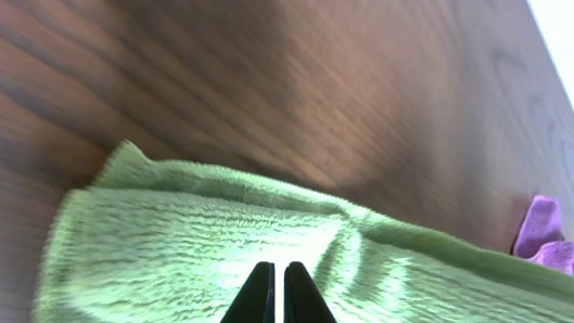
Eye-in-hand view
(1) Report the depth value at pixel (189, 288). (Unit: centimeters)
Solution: 15.3
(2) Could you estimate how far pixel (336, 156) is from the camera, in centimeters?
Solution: 21.8
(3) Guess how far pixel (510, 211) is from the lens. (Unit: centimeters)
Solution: 43.0
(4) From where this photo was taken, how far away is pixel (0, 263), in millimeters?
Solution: 114
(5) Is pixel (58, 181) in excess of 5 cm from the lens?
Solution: Yes
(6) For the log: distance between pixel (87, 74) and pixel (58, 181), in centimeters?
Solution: 4.0
